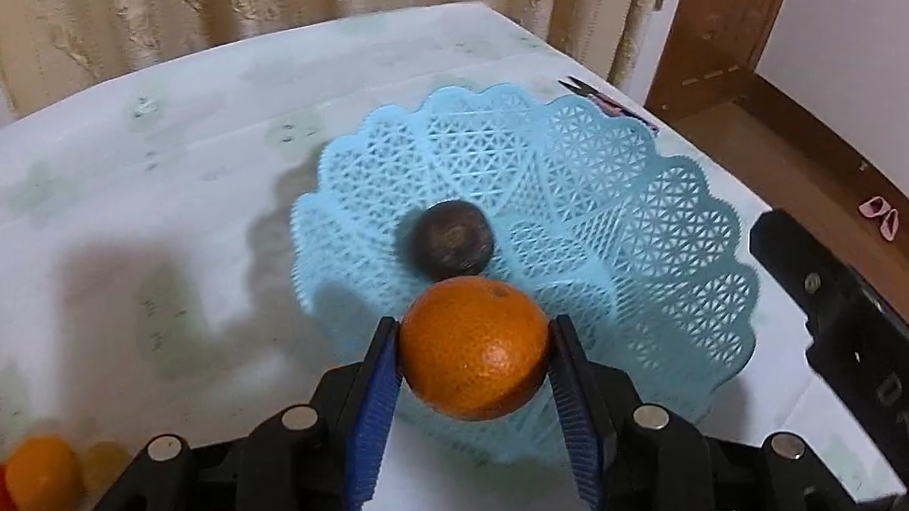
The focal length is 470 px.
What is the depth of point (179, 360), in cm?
18.5
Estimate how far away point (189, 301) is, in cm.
20.9
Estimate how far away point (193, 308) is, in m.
0.206
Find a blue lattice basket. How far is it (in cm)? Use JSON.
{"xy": [616, 234], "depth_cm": 26.3}
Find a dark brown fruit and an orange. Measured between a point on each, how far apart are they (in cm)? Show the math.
Dark brown fruit: at (451, 234), depth ≈ 22.9 cm
Orange: at (473, 337), depth ≈ 10.1 cm
Difference across the image ≈ 2.0 cm
Depth difference = 22.9 - 10.1 = 12.8 cm
Distance = √(difference across the image² + depth difference²) = √(2.0² + 12.8²) = 13.0 cm
